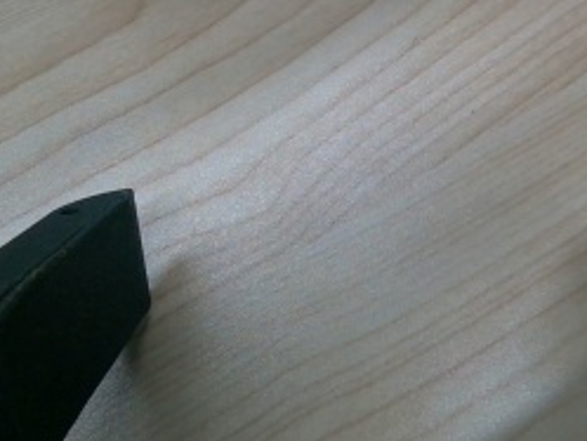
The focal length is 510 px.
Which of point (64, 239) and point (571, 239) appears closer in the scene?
point (64, 239)

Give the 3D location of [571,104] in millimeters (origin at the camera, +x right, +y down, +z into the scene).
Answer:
(81, -34, 140)

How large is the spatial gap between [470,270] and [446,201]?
1.9 cm

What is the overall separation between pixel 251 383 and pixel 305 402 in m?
0.01

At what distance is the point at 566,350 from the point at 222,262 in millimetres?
85

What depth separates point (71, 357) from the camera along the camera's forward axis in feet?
0.25

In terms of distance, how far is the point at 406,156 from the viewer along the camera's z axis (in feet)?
0.45

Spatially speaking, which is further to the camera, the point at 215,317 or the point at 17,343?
the point at 215,317

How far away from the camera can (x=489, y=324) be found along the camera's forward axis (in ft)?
0.38

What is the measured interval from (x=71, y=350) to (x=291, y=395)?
0.184 feet

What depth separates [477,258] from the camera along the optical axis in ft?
0.41

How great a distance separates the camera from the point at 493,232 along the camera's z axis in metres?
0.13

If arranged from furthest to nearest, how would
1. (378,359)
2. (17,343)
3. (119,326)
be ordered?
(378,359)
(119,326)
(17,343)

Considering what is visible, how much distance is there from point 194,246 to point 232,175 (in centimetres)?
2.1

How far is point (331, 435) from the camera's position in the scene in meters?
0.11

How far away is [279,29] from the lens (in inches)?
6.28

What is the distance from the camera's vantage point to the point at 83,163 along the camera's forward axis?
0.476 feet

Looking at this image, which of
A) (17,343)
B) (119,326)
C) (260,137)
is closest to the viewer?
(17,343)

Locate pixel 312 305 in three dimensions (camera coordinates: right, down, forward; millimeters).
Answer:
(5, 20, 125)

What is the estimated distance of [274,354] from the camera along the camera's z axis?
4.77 inches

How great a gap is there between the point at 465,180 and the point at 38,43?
135 mm

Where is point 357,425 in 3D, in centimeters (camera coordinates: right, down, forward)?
(1.4, 4.5, 11.1)

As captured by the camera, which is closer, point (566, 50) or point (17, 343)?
point (17, 343)
